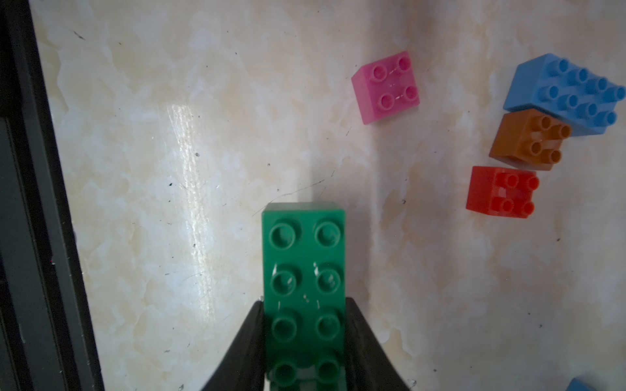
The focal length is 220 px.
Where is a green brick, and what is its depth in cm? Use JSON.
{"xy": [303, 227], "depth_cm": 7.7}
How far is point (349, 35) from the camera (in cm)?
14.3
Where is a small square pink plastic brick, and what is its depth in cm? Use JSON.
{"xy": [383, 82], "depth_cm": 12.9}
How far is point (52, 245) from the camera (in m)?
0.140
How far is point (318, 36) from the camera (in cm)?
14.2
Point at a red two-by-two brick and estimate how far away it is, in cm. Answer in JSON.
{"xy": [500, 188], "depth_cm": 14.9}
